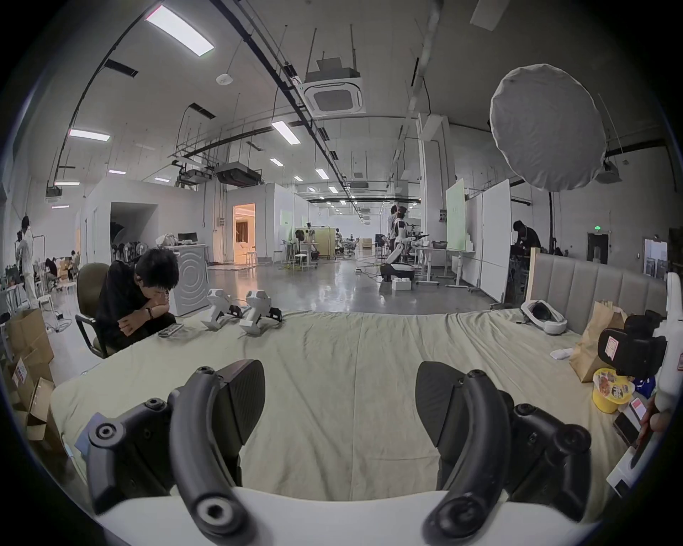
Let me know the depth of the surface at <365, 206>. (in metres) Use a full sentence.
In camera coordinates, the surface at <365, 206> has a depth of 6.90 m.
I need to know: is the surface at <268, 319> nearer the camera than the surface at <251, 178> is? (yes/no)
yes
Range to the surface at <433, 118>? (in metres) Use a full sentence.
As far as I can tell, the surface at <433, 118> is 3.07 m from the camera.
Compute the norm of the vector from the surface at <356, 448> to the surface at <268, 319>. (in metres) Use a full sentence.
As the crow flies, the surface at <356, 448> to the surface at <268, 319> is 0.76 m.
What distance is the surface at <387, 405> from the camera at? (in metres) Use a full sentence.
From the viewpoint of this photo, the surface at <387, 405> is 0.40 m away.
